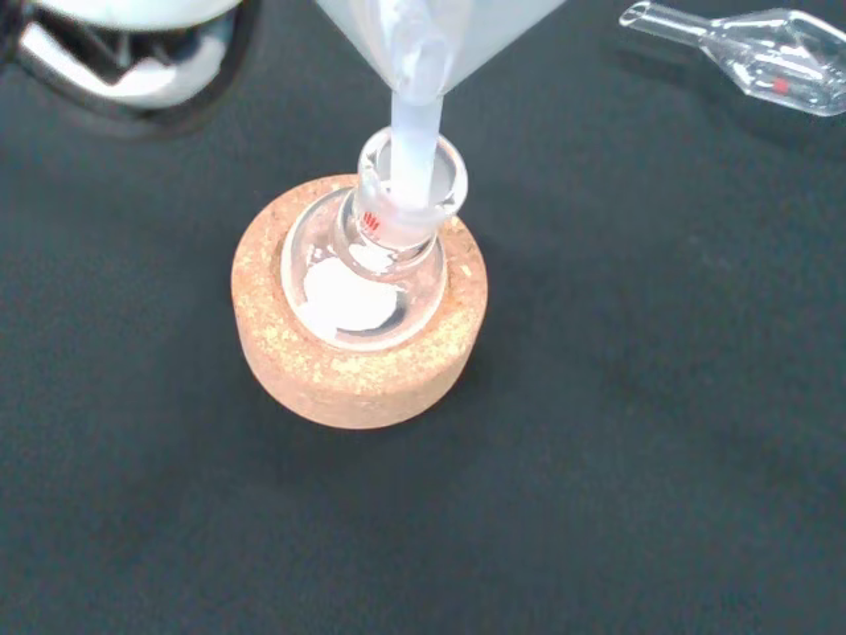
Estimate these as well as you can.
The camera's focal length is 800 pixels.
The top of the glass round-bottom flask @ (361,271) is 0.094 metres above the work surface.
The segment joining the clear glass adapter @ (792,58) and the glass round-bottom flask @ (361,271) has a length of 0.229 metres.
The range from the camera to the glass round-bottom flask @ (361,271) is 0.234 metres.
